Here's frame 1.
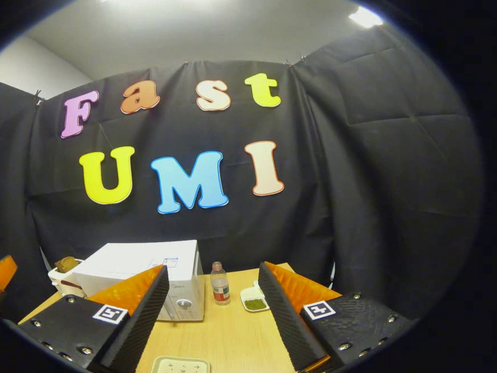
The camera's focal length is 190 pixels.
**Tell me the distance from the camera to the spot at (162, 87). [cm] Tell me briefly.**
79.8 cm.

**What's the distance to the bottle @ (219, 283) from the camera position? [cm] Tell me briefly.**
52.2 cm from the camera.

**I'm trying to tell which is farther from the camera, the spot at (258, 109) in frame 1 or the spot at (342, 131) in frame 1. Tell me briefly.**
The spot at (258, 109) in frame 1 is more distant.

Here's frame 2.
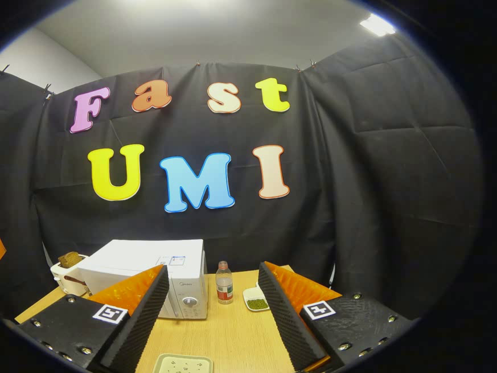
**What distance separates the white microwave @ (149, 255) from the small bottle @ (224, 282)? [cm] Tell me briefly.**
I'd say 27.8 cm.

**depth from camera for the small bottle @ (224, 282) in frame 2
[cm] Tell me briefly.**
That's 53.8 cm.

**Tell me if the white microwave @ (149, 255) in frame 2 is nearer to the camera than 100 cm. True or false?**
true

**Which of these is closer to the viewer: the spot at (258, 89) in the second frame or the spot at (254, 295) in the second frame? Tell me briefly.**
The spot at (254, 295) in the second frame is nearer.

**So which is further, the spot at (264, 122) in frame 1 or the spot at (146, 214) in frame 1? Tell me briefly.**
The spot at (264, 122) in frame 1 is more distant.

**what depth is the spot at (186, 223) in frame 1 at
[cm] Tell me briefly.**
Its depth is about 82.5 cm.

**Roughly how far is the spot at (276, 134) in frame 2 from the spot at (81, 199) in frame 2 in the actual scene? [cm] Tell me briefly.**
I get 115.4 cm.

